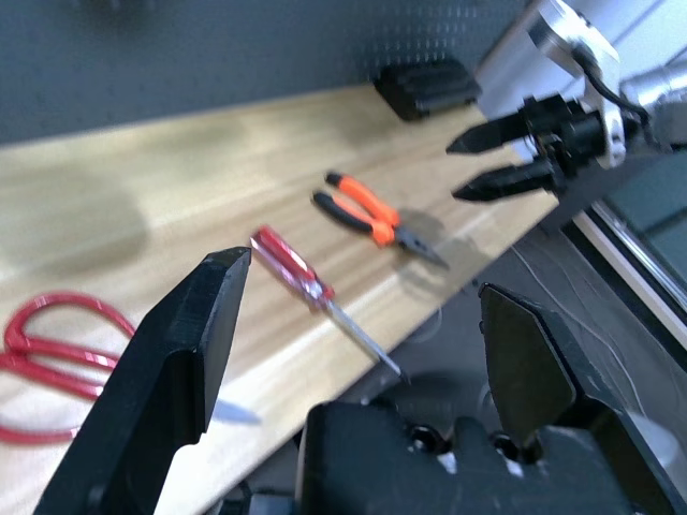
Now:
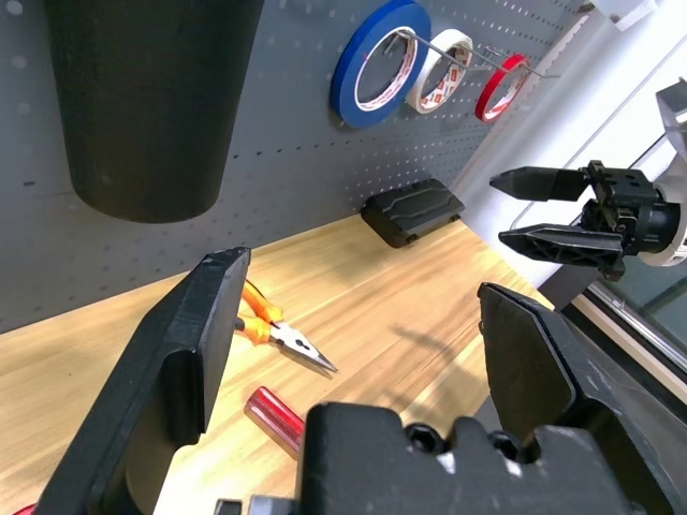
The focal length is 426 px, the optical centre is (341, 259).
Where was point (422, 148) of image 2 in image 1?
[446, 16]
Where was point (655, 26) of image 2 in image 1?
out of view
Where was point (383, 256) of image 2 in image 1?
[394, 128]
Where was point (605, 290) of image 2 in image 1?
[607, 208]
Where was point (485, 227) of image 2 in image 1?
hidden
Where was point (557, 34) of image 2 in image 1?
out of view
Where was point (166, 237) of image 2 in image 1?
[174, 66]
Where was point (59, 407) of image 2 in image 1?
[72, 219]
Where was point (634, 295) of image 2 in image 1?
[634, 216]
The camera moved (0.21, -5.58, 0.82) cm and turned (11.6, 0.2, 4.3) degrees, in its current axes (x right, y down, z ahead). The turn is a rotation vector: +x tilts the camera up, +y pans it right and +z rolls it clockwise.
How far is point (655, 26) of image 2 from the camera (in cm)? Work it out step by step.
Same point in image 1: out of view, so can't triangulate
Estimated depth ≈ 70.6 cm
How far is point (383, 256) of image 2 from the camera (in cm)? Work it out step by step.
Same point in image 1: (394, 128)
Lens distortion: small
Without the rotation = (394, 128) rotated by (-11.6, -0.2, -4.3) degrees = (384, 215)
Shift in y = 215 − 256 = -41 px
Pixels from centre = 215 − 259 = -44 px
Depth = (focal length × move down − pixels from centre × move ahead) / shift = (426 × (-5.58) − (-44) × 0.82) / (-41) = (-2377.08 − (-36.08)) / (-41) = -2341 / (-41) = 57.1 cm
